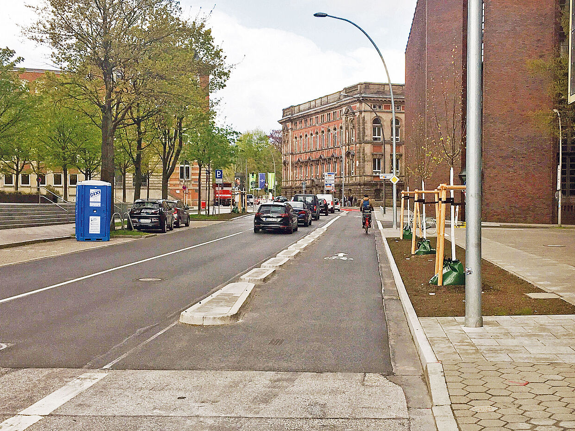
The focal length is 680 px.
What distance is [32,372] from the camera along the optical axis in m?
6.74

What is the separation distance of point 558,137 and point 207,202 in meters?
26.9

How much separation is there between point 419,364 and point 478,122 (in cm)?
340

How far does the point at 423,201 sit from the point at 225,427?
12.0 meters

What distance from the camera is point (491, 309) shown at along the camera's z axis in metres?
9.88

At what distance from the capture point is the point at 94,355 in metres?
7.51

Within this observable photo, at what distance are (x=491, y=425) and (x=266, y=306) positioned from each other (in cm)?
644

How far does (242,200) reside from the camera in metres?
68.7

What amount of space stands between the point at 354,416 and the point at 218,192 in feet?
189

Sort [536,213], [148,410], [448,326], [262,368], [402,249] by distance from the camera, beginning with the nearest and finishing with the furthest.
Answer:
1. [148,410]
2. [262,368]
3. [448,326]
4. [402,249]
5. [536,213]

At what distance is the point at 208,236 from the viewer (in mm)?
30433

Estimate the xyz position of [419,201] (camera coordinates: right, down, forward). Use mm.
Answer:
(3390, -351, 17473)

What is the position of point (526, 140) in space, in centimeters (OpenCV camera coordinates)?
(1476, -461, 4196)

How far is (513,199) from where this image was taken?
1654 inches

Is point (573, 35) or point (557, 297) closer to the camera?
point (557, 297)

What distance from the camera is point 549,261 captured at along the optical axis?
56.8 ft

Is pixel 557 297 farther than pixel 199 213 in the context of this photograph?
No

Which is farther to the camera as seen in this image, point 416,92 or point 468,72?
point 416,92

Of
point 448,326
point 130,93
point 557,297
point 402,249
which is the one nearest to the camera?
point 448,326

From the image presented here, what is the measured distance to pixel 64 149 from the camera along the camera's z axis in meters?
46.8

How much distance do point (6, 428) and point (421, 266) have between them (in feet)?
40.6

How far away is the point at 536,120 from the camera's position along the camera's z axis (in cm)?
4006

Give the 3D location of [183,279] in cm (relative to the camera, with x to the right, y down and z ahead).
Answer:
(-225, 138, 1464)
